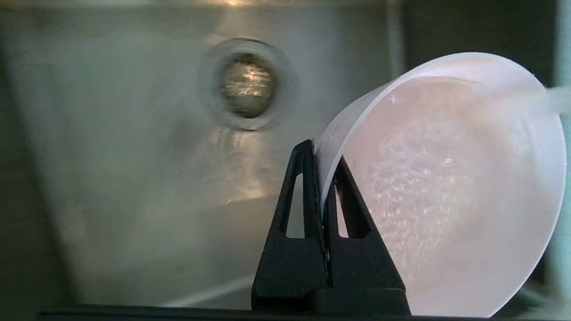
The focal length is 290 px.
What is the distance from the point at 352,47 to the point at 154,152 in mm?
306

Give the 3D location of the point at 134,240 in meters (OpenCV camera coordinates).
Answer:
(-0.186, 0.094, 0.355)

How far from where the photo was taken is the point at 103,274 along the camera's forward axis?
346mm

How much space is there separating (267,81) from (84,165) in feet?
0.784

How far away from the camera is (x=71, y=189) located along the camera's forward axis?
1.068 ft

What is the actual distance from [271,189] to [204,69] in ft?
0.582

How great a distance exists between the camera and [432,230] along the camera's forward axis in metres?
0.195

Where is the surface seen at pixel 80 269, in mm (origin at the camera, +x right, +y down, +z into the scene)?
(-231, 118, 326)

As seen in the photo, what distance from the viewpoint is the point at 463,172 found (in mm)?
191

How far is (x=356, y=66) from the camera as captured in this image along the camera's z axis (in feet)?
1.396

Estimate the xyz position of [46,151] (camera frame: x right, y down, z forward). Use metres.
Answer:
(-0.248, -0.013, 0.298)

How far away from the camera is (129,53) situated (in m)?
0.328

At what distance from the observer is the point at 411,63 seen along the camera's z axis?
0.433 m

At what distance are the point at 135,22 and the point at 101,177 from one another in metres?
0.181

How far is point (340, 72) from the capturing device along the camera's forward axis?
419 mm

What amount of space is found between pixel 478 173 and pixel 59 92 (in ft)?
1.312

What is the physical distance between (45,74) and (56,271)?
0.206 meters

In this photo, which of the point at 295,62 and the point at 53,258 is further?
the point at 295,62

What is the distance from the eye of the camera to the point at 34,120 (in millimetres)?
291
